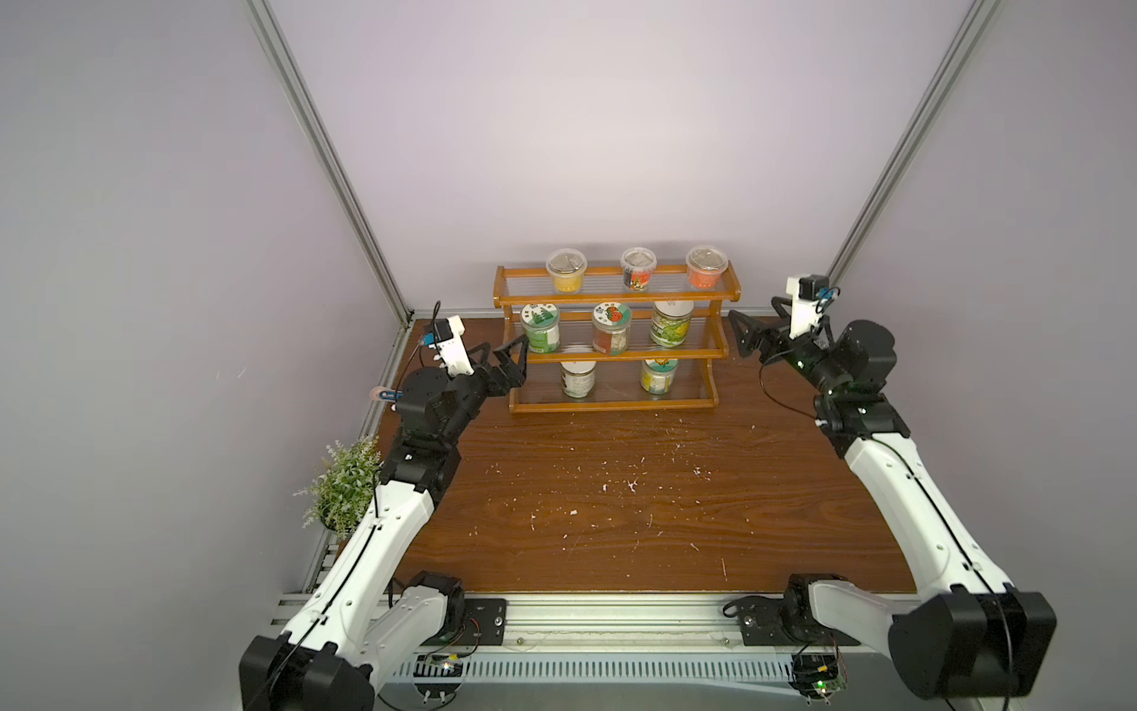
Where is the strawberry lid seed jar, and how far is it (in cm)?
(612, 320), 88.7 cm
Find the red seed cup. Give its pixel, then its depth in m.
(638, 263), 0.841 m
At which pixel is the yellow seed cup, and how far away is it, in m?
(566, 266), 0.837 m
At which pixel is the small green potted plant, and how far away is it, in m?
(347, 466), 0.757 m
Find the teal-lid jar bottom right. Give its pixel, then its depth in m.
(657, 377), 1.000 m
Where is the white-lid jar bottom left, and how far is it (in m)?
(578, 376), 0.977 m
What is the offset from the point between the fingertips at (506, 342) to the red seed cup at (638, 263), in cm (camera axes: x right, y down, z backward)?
23.8, -15.7, -10.9
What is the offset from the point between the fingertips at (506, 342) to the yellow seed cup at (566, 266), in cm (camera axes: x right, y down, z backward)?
9.8, -15.0, -10.5
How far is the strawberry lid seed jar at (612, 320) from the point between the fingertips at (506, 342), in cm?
25.0
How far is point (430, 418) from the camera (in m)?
0.540
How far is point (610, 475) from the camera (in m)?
0.929
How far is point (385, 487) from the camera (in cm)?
52.4
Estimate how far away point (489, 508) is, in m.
0.887
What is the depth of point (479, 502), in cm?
89.1
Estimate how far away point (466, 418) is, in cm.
62.3
